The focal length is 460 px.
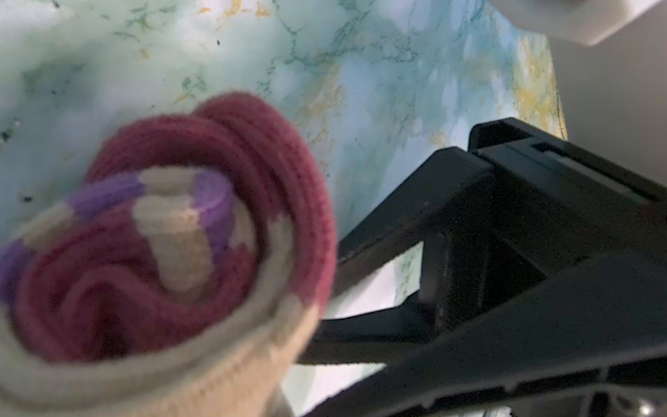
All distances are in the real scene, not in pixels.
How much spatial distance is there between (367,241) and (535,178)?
0.141 feet

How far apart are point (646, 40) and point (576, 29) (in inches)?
0.74

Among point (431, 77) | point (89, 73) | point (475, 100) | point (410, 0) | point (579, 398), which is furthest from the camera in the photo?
point (475, 100)

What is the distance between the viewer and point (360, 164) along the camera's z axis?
7.08 inches

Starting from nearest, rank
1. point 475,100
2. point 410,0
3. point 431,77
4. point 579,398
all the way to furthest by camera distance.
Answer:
1. point 579,398
2. point 410,0
3. point 431,77
4. point 475,100

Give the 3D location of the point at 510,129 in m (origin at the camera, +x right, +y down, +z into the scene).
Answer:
(0.054, -0.024, 0.162)

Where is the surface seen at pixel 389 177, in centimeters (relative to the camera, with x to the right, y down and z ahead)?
(2.1, -1.3, 20.1)

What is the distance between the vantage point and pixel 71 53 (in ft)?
0.266

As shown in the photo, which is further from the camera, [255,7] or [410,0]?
[410,0]

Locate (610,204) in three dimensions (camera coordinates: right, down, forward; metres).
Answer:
(0.059, -0.001, 0.120)

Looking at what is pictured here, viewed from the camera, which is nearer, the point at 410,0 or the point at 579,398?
the point at 579,398

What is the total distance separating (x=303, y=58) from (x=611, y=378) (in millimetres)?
105

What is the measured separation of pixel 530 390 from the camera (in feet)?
0.330

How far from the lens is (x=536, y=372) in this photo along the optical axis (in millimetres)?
95

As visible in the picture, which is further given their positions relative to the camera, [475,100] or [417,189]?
[475,100]

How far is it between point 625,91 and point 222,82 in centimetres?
9.0

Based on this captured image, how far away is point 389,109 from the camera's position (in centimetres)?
19.8

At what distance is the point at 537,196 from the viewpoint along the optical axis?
0.128 m

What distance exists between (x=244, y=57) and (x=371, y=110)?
0.072m

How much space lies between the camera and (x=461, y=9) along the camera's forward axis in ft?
0.858

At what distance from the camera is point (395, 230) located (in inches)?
5.14

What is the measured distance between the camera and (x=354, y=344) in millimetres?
144

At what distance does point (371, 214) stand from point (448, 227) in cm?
2.0
